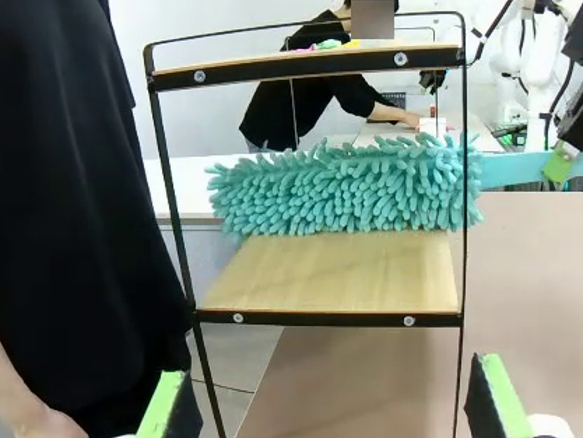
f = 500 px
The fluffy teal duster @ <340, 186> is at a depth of 0.461 metres.
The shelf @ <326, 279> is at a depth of 0.406 metres.
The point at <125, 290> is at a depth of 0.616 metres.
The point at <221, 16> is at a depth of 2.883 metres.
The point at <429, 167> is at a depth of 0.432 metres.
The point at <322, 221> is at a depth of 0.481 metres.
